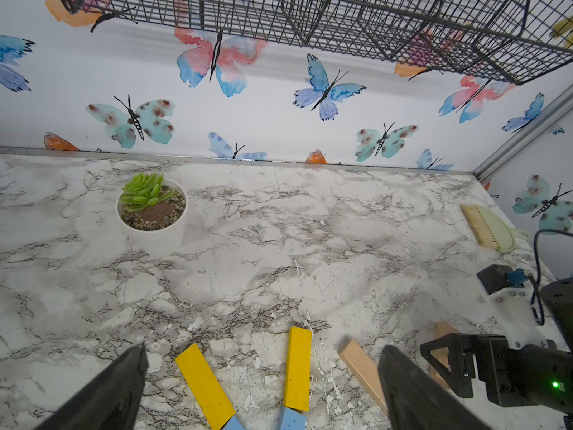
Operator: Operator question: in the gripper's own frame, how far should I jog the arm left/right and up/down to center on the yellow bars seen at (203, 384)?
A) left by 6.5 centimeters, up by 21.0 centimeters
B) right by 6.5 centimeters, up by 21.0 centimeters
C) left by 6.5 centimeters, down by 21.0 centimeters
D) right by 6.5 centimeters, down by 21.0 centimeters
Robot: C) left by 6.5 centimeters, down by 21.0 centimeters
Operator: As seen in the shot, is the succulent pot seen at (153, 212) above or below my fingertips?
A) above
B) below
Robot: A) above
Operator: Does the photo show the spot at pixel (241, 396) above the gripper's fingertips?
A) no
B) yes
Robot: A) no
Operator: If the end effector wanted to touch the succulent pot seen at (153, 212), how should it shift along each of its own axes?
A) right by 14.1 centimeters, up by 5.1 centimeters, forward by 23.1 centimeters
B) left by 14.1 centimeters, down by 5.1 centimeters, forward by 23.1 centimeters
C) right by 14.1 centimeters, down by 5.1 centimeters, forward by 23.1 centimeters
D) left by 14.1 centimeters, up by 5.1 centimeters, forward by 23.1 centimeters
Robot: B) left by 14.1 centimeters, down by 5.1 centimeters, forward by 23.1 centimeters
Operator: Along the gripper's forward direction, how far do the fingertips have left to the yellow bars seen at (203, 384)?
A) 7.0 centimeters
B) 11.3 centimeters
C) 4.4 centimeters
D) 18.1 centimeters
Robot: B) 11.3 centimeters
